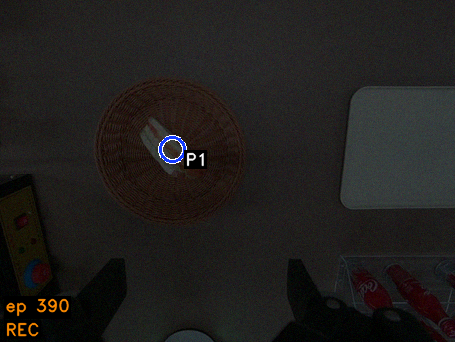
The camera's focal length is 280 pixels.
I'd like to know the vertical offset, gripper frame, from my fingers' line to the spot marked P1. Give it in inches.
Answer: Up by 1.7 inches.
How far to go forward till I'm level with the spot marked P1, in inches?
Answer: 13.0 inches.
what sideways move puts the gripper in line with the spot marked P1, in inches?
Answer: Left by 3.4 inches.
